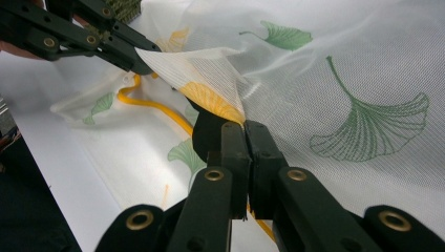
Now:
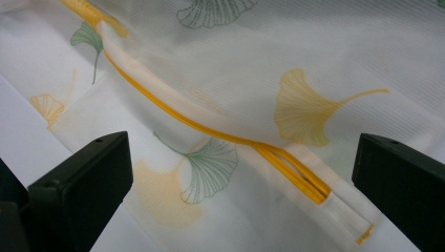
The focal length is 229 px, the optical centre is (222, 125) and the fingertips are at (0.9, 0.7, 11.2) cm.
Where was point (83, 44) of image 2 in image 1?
[178, 161]
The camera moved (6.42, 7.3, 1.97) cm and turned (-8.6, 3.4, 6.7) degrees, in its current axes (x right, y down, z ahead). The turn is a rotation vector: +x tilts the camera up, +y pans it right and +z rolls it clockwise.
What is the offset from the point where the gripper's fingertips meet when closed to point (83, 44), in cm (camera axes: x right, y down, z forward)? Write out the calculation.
In image 1: (178, 161)
Lens distortion: small
Without the rotation = (178, 161) rotated by (8.6, -3.4, -6.7) degrees = (167, 132)
Disparity in y = 132 − 44 = 88 px
Pixels from centre = 132 − 125 = 7 px
Depth = (focal length × move down − pixels from centre × move ahead) ÷ disparity = (229 × 7.3 − 7 × 1.97) ÷ 88 = (1671.7 − 13.79) ÷ 88 = 1657.91 ÷ 88 = 18.8 cm
Right of the camera ≈ -11.5 cm
Down from the camera ≈ -6.8 cm
From the fingertips = (right, down, depth) − fingertips = (-11.5, -6.8, 18.8) − (0.9, 0.7, 11.2) = (-12.4, -7.5, 7.6) cm
Would the fingertips close on that exact spot? no
